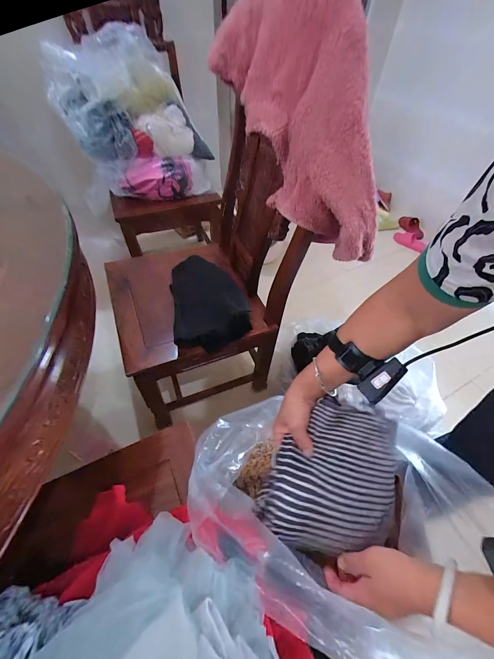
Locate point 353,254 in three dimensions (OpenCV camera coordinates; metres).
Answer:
(0.203, -0.142, 0.522)

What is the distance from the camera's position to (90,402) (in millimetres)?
1094

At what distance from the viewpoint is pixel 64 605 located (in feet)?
0.998

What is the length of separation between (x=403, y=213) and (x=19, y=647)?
9.013ft

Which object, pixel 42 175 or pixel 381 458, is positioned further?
pixel 42 175

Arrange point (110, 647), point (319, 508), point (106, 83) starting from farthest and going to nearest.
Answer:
1. point (106, 83)
2. point (319, 508)
3. point (110, 647)

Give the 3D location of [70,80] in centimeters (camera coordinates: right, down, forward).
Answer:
(-59.7, -84.2, 92.6)

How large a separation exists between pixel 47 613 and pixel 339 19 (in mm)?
861

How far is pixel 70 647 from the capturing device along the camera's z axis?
0.245m

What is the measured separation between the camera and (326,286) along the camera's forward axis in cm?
176.1

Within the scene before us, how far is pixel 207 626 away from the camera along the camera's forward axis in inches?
9.93

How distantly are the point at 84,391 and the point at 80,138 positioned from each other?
964mm

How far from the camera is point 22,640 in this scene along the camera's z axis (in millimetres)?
262

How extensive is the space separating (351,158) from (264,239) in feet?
1.085

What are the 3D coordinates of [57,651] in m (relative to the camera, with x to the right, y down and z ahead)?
(-0.169, 0.286, 0.244)

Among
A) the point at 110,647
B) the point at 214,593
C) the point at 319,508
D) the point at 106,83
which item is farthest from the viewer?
the point at 106,83

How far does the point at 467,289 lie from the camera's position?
26.7 centimetres

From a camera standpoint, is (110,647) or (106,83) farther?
(106,83)

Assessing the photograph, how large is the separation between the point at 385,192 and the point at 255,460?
2157 millimetres

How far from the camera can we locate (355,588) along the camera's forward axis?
33.5 cm

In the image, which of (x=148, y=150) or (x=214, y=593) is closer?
(x=214, y=593)

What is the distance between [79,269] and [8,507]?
364mm

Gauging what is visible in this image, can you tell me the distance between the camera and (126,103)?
3.232ft
